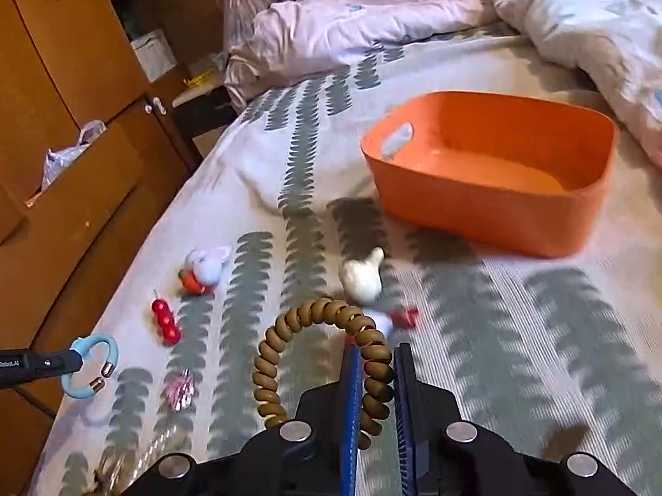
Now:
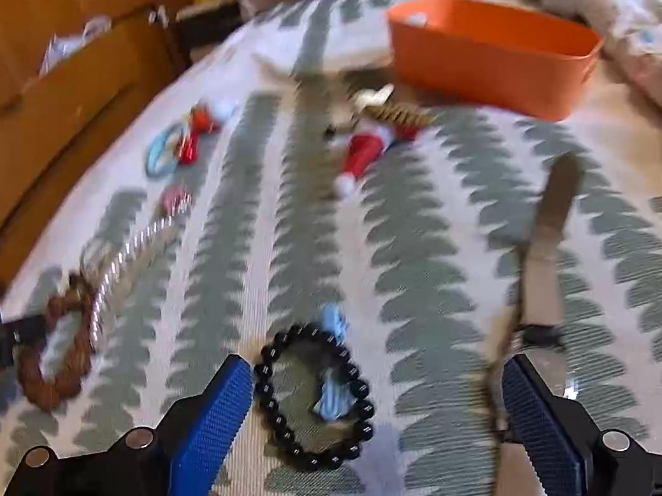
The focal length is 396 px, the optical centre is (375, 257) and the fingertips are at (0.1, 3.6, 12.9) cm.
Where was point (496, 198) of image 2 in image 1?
[503, 412]
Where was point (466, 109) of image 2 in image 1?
[467, 263]
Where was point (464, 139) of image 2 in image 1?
[466, 318]
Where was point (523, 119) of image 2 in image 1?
[532, 270]
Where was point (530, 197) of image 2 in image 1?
[542, 402]
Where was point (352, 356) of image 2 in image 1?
out of view
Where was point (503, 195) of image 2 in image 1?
[512, 404]
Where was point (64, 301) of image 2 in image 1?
out of view
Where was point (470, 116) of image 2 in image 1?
[472, 276]
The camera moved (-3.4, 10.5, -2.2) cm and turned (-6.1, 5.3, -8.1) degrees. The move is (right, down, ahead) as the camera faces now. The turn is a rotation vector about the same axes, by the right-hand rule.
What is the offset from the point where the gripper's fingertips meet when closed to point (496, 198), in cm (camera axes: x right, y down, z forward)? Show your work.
Match in image 1: (503, 412)
Lens distortion: too large to triangulate
Depth by eye ≈ 22.6 cm
Right of the camera ≈ 7.2 cm
Down from the camera ≈ -3.5 cm
From the fingertips = (right, down, depth) - fingertips = (7.2, -3.5, 22.6) - (0.1, 3.6, 12.9) = (7.1, -7.1, 9.7) cm
Would closing now pinch that exact spot? no
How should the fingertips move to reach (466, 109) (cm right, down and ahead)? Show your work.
Match in image 1: (467, 263)
Lens distortion: too large to triangulate
Depth by eye ≈ 30.3 cm
Right of the camera ≈ 7.5 cm
Down from the camera ≈ -12.2 cm
From the fingertips = (right, down, depth) - fingertips = (7.5, -12.2, 30.3) - (0.1, 3.6, 12.9) = (7.4, -15.8, 17.4) cm
Would closing now pinch that exact spot? no
